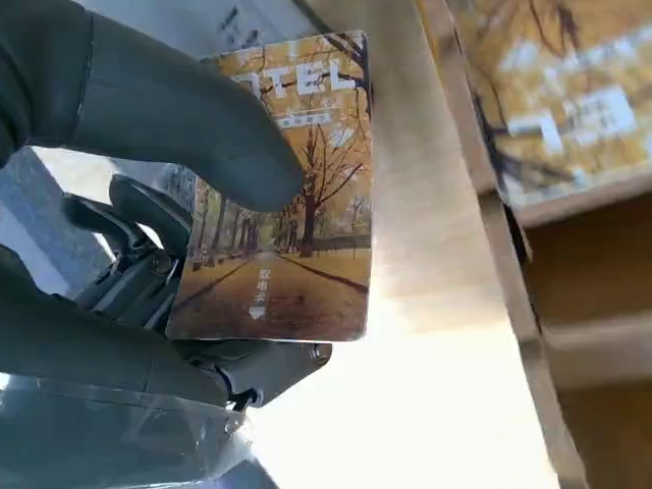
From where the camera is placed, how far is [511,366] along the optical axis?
200 millimetres

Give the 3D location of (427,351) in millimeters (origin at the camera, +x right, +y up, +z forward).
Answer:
(46, -49, 204)

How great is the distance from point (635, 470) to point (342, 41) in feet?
0.419

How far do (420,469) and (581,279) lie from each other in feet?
0.669

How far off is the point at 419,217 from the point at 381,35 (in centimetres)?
6.6

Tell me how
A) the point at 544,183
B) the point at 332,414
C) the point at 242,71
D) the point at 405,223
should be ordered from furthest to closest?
the point at 332,414 > the point at 405,223 > the point at 242,71 > the point at 544,183

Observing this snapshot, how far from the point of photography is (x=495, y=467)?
23.6cm

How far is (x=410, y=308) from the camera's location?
193 millimetres

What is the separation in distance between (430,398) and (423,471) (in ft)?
0.196

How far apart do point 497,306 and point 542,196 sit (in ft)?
0.417

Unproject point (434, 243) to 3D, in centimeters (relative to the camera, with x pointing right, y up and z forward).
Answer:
(4.2, 0.0, 17.6)

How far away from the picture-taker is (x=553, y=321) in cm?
7.7

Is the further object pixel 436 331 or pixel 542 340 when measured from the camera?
pixel 436 331

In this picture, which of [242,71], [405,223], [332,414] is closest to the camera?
[242,71]

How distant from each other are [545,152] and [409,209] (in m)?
0.102

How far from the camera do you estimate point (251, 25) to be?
0.121m

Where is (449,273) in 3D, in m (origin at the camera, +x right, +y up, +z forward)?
(0.049, -0.012, 0.182)

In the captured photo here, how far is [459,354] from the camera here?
0.201 metres

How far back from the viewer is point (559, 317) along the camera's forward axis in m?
0.077

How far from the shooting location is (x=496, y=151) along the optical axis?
70 mm

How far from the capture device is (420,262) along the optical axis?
18.1cm

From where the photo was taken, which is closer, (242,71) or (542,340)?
(542,340)

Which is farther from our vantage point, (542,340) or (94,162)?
(94,162)
